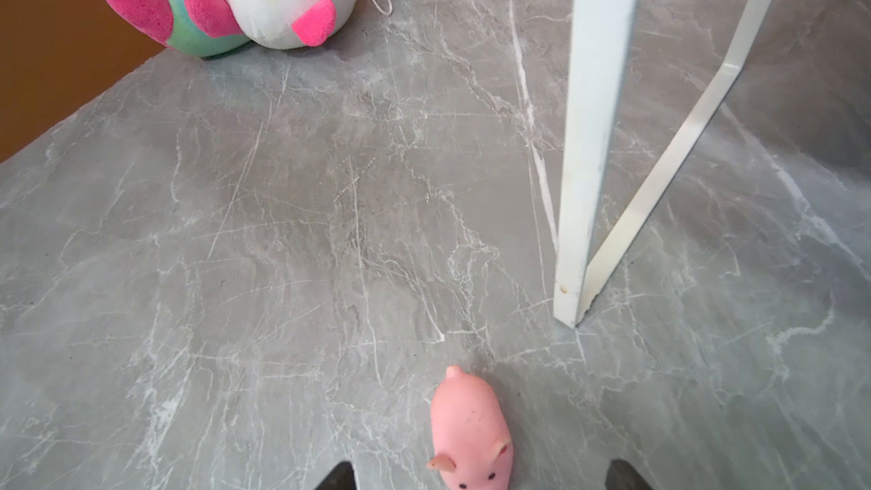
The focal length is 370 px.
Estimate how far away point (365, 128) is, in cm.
27.2
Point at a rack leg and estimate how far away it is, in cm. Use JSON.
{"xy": [585, 178], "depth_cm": 9.9}
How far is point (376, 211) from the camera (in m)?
0.23
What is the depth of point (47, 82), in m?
0.36
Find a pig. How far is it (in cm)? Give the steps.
Pixel: (469, 423)
Opposite edges: (431, 434), (511, 437)
Apparent size = √((511 − 431)² + (437 − 434)²) = 80 px
True size ≈ 3.2 cm
Depth = focal length × true size / apparent size = 370 × 3.2 / 80 = 14.8 cm
